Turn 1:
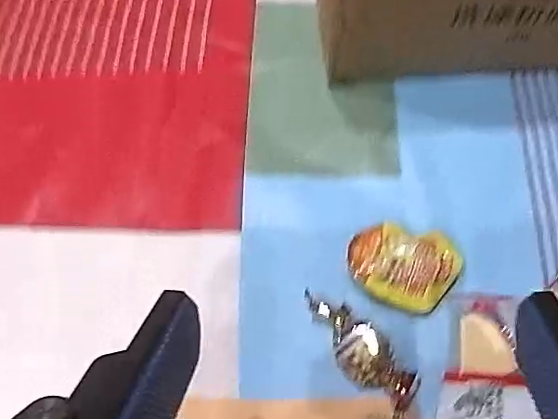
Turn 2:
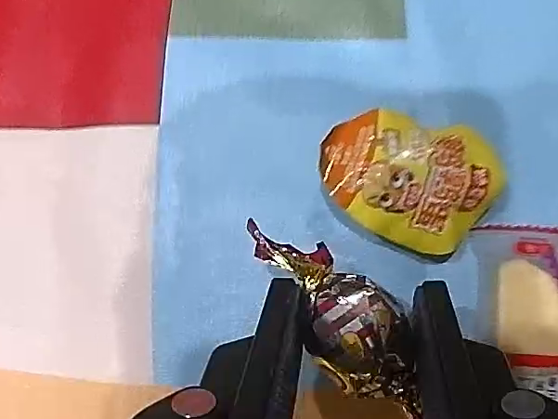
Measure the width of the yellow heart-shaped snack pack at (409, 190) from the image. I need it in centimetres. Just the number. 3.1
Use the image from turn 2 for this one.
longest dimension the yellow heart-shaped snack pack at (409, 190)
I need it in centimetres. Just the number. 4.6
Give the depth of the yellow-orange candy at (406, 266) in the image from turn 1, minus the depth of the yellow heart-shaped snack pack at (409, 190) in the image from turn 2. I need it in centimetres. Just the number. 8.8
